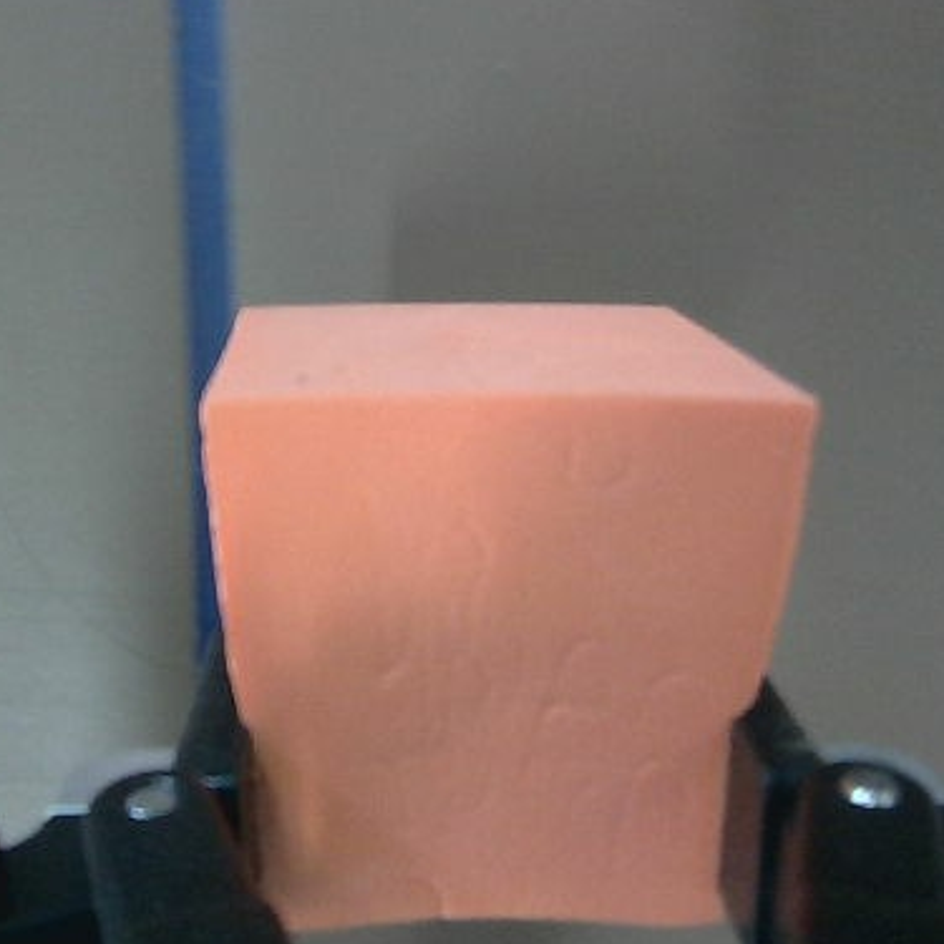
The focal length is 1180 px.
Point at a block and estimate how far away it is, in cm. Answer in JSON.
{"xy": [507, 524], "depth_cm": 11.9}
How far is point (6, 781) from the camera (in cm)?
24.4
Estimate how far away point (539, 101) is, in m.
0.218
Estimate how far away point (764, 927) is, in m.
0.121
